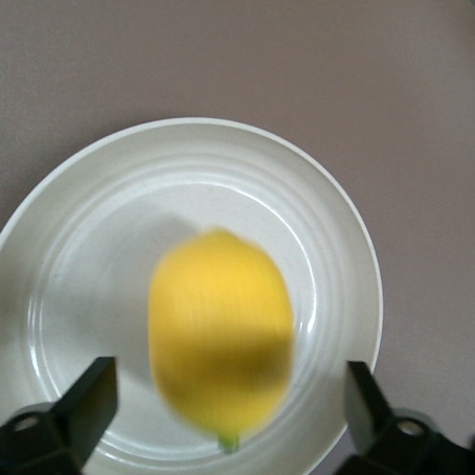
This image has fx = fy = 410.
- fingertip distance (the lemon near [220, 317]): 3.0 cm
